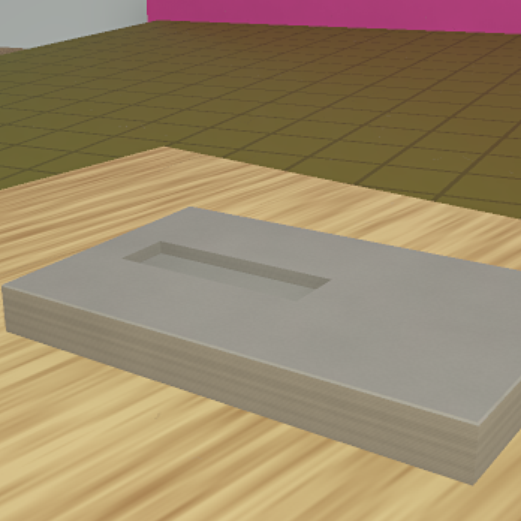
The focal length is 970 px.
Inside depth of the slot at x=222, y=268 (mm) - 4 millimeters
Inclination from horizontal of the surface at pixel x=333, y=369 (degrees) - 0 deg
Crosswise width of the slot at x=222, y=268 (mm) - 17 millimeters
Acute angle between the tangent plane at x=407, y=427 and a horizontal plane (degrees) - 90 deg
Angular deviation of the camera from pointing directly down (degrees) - 70 deg
